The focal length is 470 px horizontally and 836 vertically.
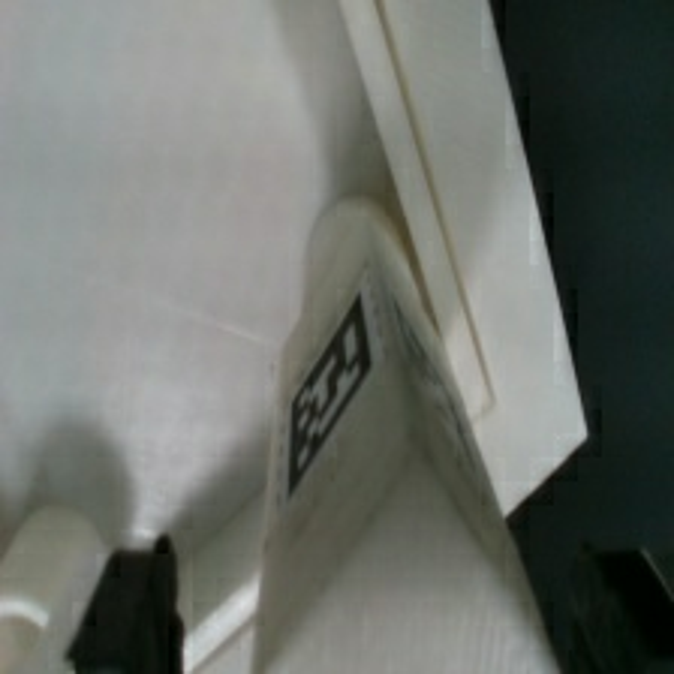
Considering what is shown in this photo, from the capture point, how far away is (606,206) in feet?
0.491

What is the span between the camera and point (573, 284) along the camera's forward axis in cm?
15.5

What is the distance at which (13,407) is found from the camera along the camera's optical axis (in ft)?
0.501

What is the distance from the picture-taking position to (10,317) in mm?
146

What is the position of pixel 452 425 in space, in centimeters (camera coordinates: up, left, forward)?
(-0.9, -1.9, 8.2)

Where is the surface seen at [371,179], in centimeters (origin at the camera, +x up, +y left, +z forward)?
(2.6, -0.9, 14.3)

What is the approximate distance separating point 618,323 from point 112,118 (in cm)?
16.2

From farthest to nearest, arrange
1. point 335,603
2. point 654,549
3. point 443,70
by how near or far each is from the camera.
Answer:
point 654,549, point 443,70, point 335,603

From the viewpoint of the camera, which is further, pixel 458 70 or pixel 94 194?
pixel 94 194

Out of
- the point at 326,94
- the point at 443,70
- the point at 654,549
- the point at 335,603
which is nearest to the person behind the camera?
the point at 335,603

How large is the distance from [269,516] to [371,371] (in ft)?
0.080

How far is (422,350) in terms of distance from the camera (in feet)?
0.299

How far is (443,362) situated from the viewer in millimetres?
113

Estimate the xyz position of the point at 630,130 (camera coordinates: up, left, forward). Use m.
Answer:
(0.034, -0.088, 0.145)

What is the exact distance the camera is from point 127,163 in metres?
0.138

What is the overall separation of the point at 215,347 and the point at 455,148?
0.082 m

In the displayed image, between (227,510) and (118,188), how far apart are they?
68 mm

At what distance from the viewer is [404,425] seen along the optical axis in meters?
0.062

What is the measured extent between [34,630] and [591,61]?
191 mm

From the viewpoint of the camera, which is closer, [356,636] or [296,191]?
[356,636]

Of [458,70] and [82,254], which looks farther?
[82,254]

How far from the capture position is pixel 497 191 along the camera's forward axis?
117 millimetres

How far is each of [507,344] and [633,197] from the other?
0.059 metres
